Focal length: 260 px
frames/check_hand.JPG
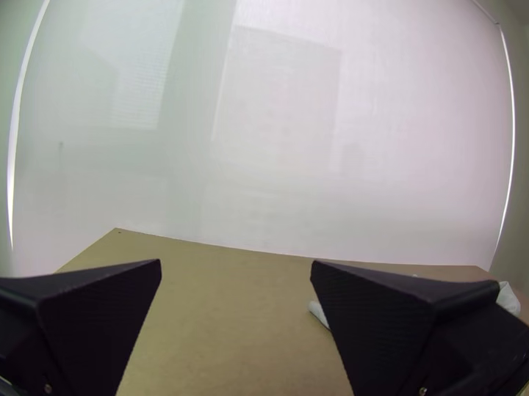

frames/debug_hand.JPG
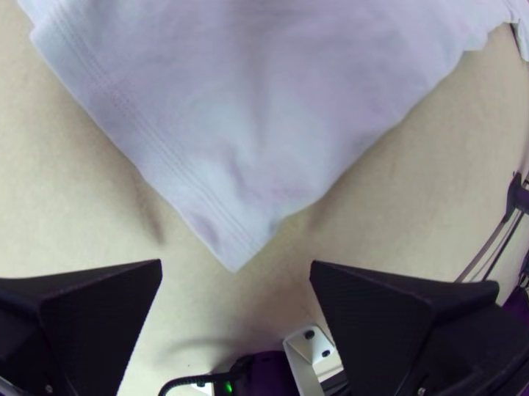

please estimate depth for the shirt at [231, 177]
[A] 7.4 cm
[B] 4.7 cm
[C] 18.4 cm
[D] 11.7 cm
D
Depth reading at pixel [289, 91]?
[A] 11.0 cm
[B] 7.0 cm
A
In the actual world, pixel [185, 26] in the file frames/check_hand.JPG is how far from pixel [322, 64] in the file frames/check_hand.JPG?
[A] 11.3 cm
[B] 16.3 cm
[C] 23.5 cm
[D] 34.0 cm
D
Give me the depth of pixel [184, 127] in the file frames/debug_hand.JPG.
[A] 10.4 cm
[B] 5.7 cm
A
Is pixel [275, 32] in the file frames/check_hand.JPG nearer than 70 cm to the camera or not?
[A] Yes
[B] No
A
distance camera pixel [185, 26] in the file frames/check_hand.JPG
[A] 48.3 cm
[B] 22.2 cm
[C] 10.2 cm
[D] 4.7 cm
A
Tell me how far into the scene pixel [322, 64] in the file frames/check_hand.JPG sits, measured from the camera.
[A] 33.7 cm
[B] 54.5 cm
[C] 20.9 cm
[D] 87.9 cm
B
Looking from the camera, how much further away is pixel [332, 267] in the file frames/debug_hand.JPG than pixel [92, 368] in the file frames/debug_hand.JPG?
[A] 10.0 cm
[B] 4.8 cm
B
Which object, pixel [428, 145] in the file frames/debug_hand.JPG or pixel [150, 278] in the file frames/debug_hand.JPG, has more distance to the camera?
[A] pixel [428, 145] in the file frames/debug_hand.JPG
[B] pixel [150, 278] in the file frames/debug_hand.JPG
A
